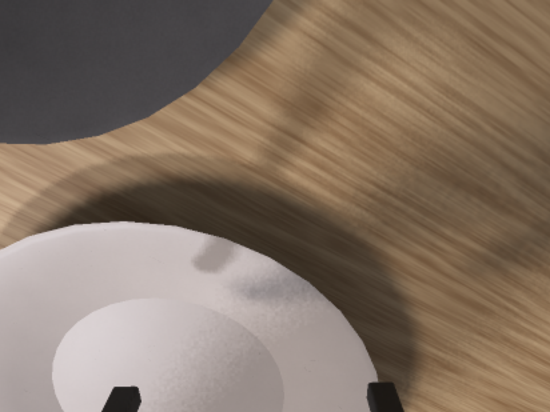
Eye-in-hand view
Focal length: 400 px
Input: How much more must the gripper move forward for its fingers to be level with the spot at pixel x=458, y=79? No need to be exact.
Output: 0.05 m ahead.
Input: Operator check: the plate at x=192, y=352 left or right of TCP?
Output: I'm going with left.
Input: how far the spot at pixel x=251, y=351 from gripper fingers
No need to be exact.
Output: Around 0.05 m, I'd say.
